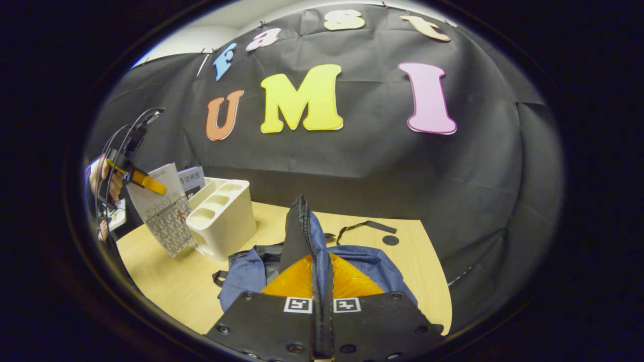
Question: What's the depth of the point at <312, 134> in this frame? [cm] Roughly is fine.
Answer: 54

Question: Relative to the point at <259, 281>, how far back does the point at <231, 154> sit? [cm] Roughly is fine.
Answer: 44

Question: Tell me if the point at <251, 160> is beyond 40cm from the camera. Reply YES or NO.
Answer: YES.

Question: How far does the point at <304, 99> sit from the point at <358, 120>? [cm] Roughly is fine.
Answer: 22

Question: I need to know: is the point at <411, 232> over 110cm from the camera? Reply YES or NO.
Answer: NO.

Question: What distance separates the point at <304, 99> from the camera? [cm] Roughly is fine.
Answer: 50

Question: Next, the distance between the point at <259, 281> and the point at <251, 160>. [cm] Roughly is fine.
Answer: 58

